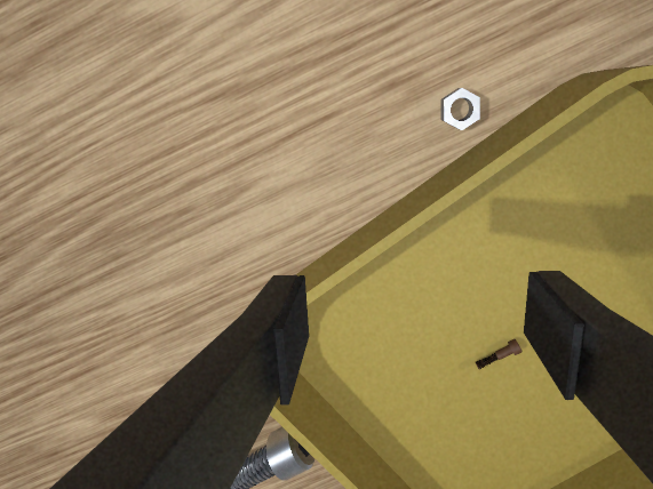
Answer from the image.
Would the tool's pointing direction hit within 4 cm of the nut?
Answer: no
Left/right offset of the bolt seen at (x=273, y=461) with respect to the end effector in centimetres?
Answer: left 7.7 cm
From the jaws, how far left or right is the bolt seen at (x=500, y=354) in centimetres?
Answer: right 6.8 cm
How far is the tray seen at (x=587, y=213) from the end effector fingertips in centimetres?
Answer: 17.3 cm
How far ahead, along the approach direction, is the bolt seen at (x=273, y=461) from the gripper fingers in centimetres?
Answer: 10.2 cm
